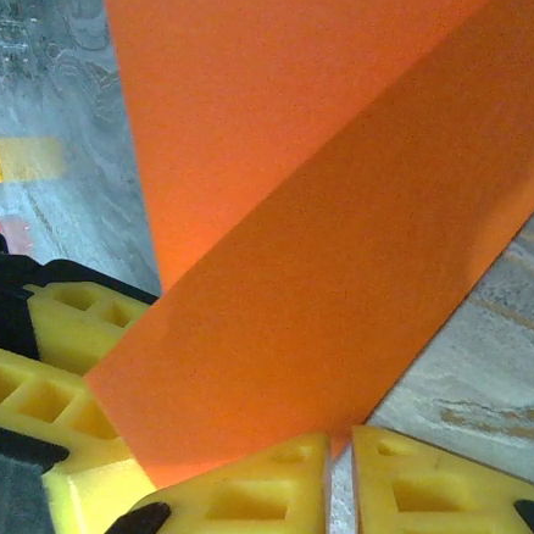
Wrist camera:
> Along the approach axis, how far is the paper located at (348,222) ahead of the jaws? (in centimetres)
0.8 centimetres or so.
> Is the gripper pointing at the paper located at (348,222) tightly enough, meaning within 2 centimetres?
no
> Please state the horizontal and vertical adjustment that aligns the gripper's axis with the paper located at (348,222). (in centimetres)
It's 0.1 centimetres to the right and 4.4 centimetres up.
